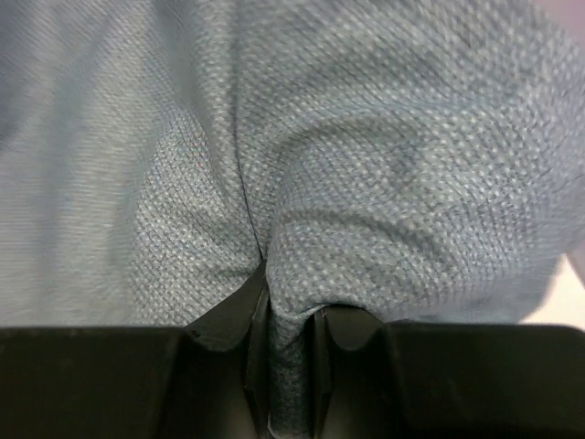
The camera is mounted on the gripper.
Of the spot at (356,70) and the spot at (92,126), the one in front from the camera's view is the spot at (356,70).
The direct distance between the spot at (92,126) and the spot at (161,230) works out to 0.10 m.
Seen from the camera, the spot at (175,204) lies at a depth of 0.17 m.
Along the camera's viewing axis, the spot at (370,198) is 0.11 m out.
